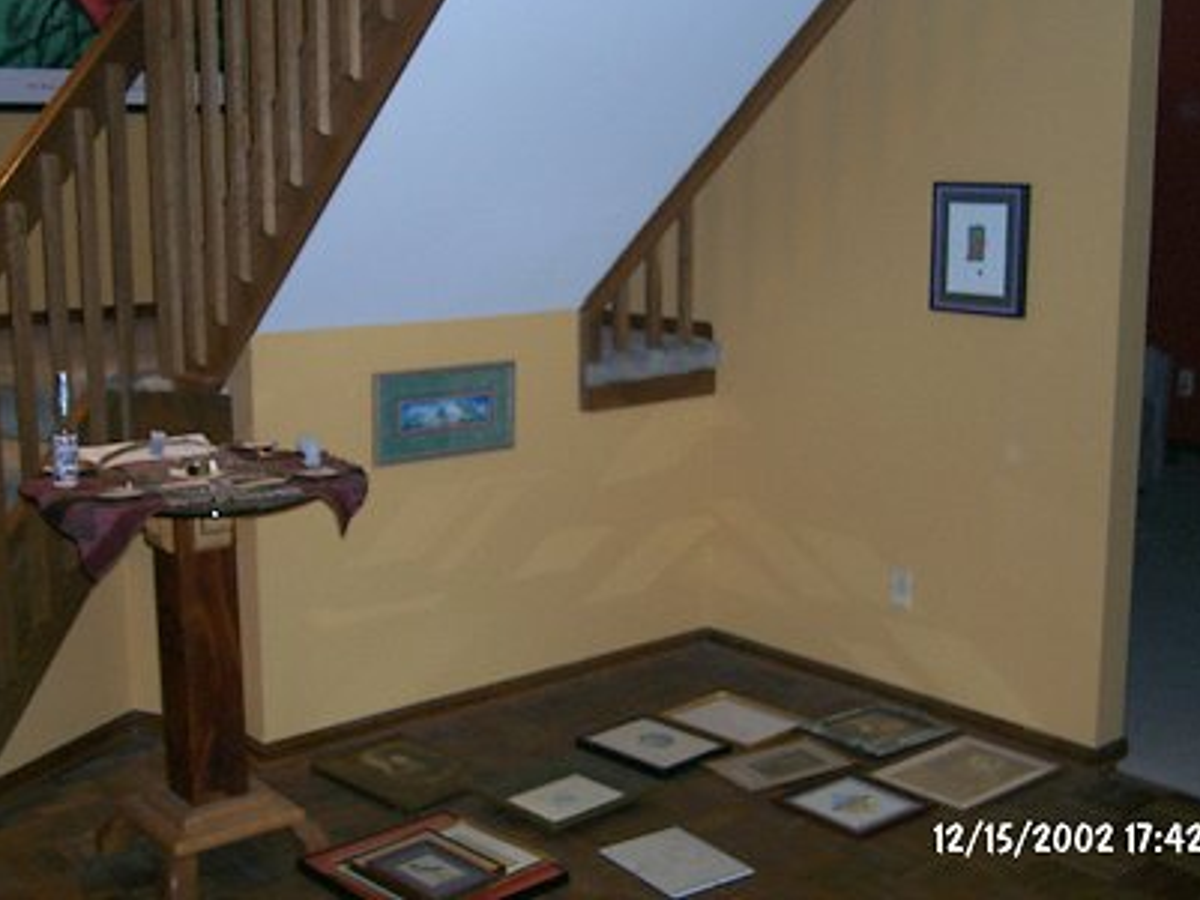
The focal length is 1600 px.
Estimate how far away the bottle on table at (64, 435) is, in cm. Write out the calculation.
Edge pixels: (63, 369), (66, 487)
Actual size ≈ 23.0 cm
Size in the image = √((66 − 63)² + (487 − 369)²) = 118 px
Depth = focal length × actual size ÷ size in the image = 1600 × 23.0 ÷ 118 = 311.9 cm
